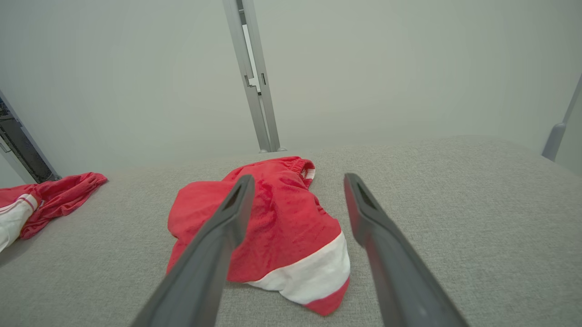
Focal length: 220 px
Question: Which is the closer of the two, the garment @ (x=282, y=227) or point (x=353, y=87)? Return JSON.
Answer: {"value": "garment @ (x=282, y=227)"}

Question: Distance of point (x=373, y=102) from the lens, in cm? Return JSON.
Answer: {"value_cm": 71}

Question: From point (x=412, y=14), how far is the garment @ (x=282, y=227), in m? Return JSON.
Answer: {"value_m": 0.68}

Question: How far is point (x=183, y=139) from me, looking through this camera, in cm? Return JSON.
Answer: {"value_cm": 84}

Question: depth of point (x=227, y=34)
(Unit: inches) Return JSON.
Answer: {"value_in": 26}

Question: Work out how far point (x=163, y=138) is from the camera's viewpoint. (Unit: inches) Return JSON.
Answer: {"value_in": 33}

